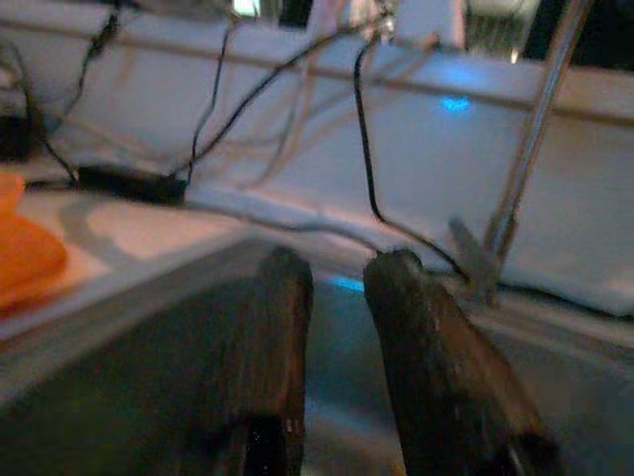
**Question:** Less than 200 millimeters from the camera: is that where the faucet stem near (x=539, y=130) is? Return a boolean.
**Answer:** False

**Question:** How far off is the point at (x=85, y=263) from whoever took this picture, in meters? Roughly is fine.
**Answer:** 0.33

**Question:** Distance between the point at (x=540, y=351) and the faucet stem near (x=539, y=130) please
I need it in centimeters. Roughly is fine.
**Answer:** 20

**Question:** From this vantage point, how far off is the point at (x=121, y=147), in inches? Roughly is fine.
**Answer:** 23

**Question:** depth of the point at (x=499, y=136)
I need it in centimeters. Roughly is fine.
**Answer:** 41

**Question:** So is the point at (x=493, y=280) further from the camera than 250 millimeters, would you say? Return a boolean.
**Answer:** True

